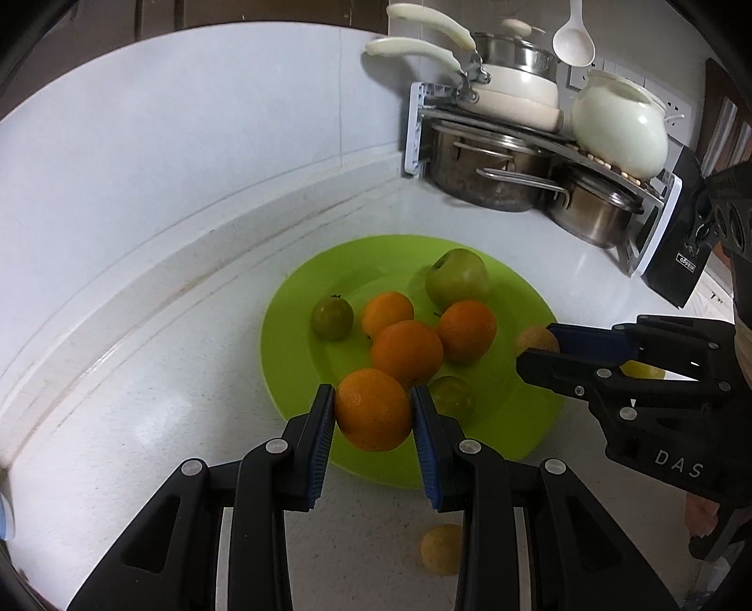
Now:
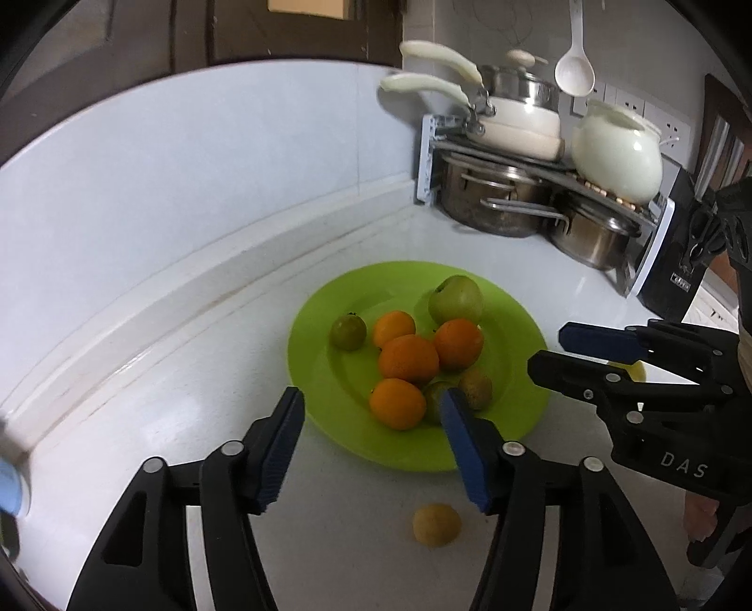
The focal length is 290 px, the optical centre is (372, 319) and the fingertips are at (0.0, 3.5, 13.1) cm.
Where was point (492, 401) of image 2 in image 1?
[502, 397]
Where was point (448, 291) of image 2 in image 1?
[448, 266]
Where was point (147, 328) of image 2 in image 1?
[109, 325]
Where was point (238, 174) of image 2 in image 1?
[205, 146]
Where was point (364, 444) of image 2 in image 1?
[354, 457]
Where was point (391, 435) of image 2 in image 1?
[384, 445]
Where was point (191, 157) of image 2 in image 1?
[153, 129]
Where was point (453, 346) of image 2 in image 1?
[462, 333]
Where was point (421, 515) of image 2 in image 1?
[430, 538]
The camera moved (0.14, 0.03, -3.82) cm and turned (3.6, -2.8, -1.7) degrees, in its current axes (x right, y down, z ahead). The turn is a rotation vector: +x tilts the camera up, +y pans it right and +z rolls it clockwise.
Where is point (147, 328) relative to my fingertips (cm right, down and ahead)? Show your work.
Match in image 1: (109, 325)
Lens distortion: too large to triangulate
Estimated depth: about 23.0 cm
Right of the camera: about -23.0 cm
Down from the camera: about 0.9 cm
From the fingertips = (right, down, depth) - fingertips = (-23.0, 0.9, 23.0) - (0.0, 3.5, 13.1) = (-23.0, -2.6, 9.9) cm
Would the fingertips close on that exact spot? no
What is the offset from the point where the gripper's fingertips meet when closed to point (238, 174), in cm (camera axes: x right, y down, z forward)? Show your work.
Match in image 1: (205, 146)
Lens distortion: too large to triangulate
Estimated depth: about 25.0 cm
Right of the camera: about -14.0 cm
Down from the camera: about -15.1 cm
From the fingertips = (right, down, depth) - fingertips = (-14.0, -15.1, 25.0) - (0.0, 3.5, 13.1) = (-14.0, -18.6, 11.9) cm
Would the fingertips close on that exact spot? no
